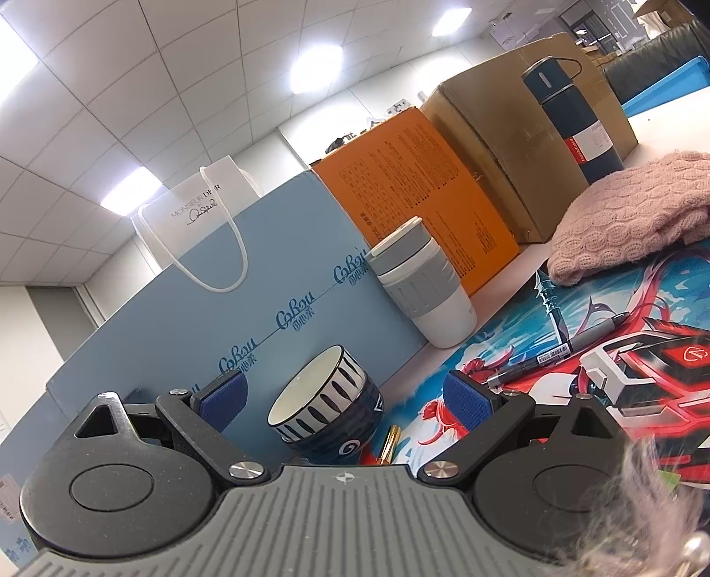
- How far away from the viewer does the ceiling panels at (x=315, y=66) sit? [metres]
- 2.910 metres
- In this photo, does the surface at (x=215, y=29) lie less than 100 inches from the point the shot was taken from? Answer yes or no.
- yes
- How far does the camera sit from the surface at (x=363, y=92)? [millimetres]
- 3920 millimetres
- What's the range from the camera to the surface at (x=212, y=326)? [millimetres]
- 354 millimetres
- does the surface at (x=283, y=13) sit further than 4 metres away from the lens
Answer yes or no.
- no
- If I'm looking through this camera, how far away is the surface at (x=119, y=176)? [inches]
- 92.5 inches
